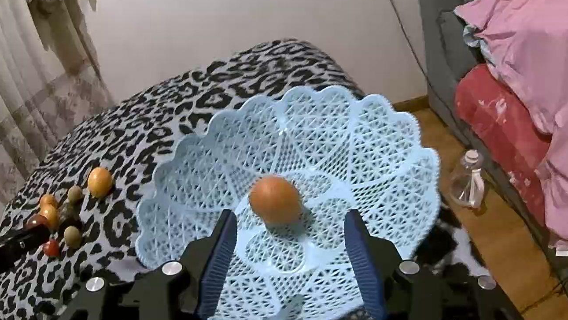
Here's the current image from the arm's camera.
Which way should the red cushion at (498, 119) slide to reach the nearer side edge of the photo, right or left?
right
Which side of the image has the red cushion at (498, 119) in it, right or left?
right
